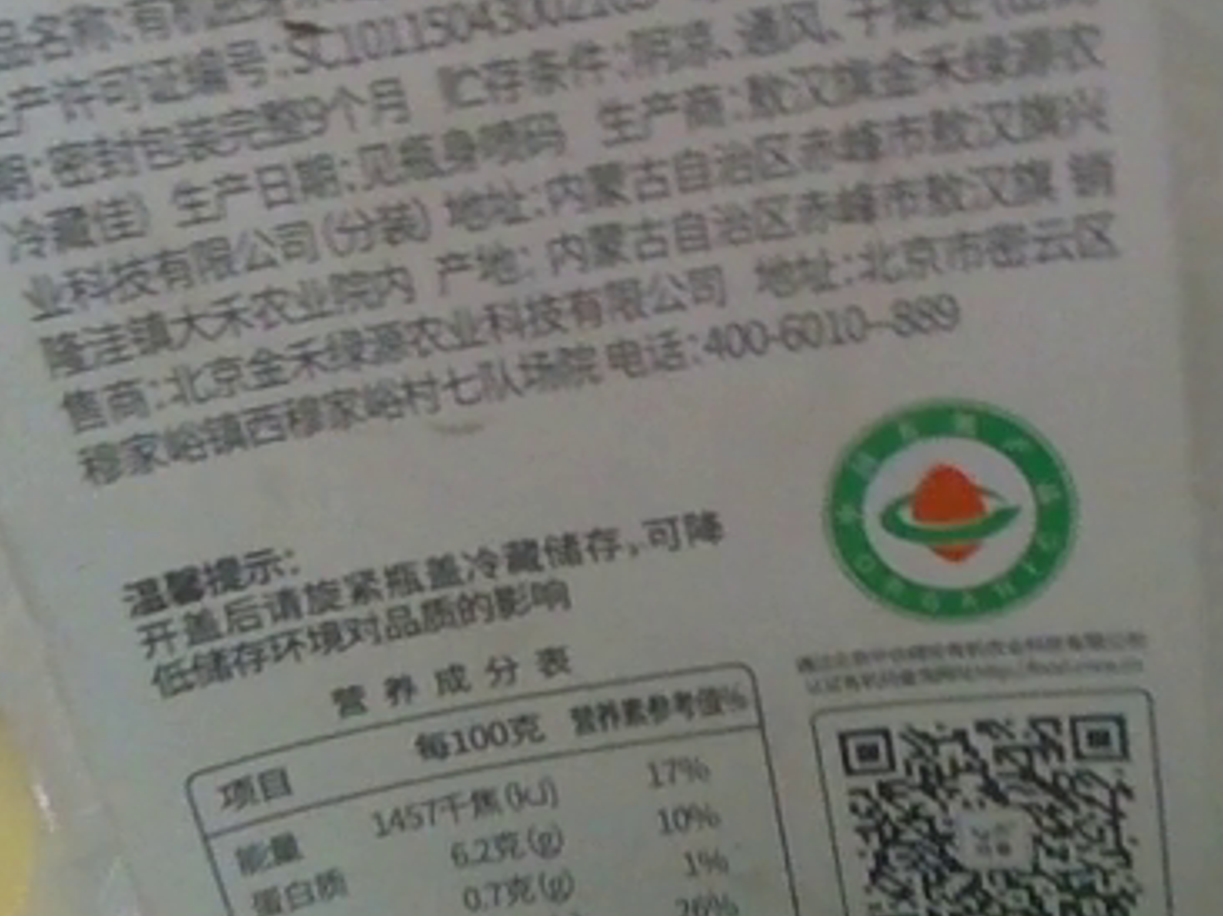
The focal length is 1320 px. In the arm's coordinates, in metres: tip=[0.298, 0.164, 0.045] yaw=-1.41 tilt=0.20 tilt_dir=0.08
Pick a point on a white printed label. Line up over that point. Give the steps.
White printed label: pixel (546, 302)
Spot straight below the gripper: (665, 560)
Gap right in the image ~ -0.008 m
Gap up in the image ~ 0.031 m
Image right, in the arm's axes = (cos(yaw), sin(yaw)) = (cos(-1.41), sin(-1.41)) = (0.160, -0.987)
Image up, in the arm's axes = (-sin(yaw), cos(yaw)) = (0.987, 0.160)
Move = gap right * image right + gap up * image up = -0.008 * (0.160, -0.987) + 0.031 * (0.987, 0.160) = (0.029, 0.013) m
Goal = tip + move = (0.298, 0.164) + (0.029, 0.013) = (0.327, 0.177) m
Length of the move = sqrt(0.029**2 + 0.013**2) = 0.032 m
Already lined up (within 0.02 m)? 0.032 >= 0.02, so no
